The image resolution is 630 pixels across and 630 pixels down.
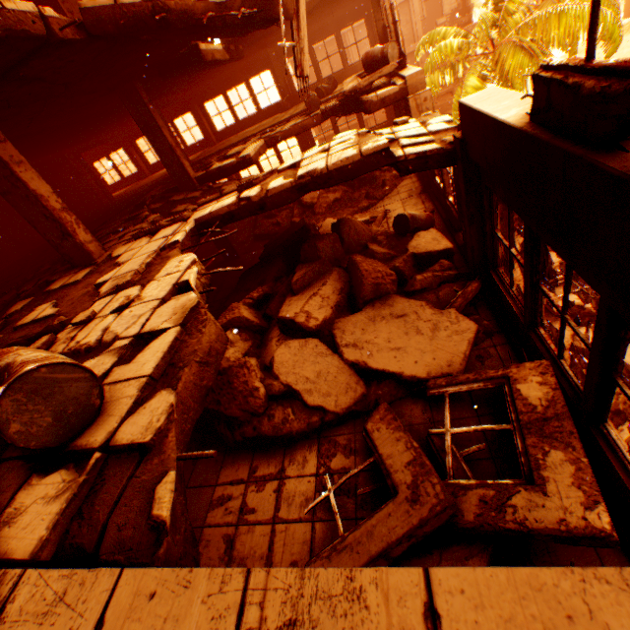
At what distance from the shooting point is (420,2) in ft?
77.2

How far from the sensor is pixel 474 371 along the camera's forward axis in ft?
15.1

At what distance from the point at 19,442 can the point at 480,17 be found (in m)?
17.8

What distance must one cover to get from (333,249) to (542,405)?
4.39 metres

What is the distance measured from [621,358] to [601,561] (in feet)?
6.02

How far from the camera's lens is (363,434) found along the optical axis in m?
4.31

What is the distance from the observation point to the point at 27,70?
4.61 m

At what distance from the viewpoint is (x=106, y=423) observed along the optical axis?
2.09 meters

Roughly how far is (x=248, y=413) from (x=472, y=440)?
10.1 ft

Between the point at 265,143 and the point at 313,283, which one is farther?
the point at 265,143

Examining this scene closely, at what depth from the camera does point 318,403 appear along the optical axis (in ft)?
15.5

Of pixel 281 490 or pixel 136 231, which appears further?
pixel 136 231

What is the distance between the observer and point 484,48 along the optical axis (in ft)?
46.2

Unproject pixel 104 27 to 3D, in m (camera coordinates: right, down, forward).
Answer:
(-3.09, -4.23, 4.63)

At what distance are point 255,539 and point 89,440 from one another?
2952 millimetres

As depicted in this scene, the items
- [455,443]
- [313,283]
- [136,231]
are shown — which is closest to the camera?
[455,443]

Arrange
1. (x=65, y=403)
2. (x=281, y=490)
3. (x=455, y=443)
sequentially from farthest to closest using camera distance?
(x=281, y=490), (x=455, y=443), (x=65, y=403)

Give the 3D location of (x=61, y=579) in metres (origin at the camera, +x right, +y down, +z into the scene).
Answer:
(-1.01, 1.05, 1.25)

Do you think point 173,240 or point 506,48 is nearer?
point 173,240

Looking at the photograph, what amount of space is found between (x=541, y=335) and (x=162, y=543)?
14.8 feet

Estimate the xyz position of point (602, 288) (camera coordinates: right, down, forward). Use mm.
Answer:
(2142, -194, 2344)

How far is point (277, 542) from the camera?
390cm

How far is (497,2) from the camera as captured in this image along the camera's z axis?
551 inches
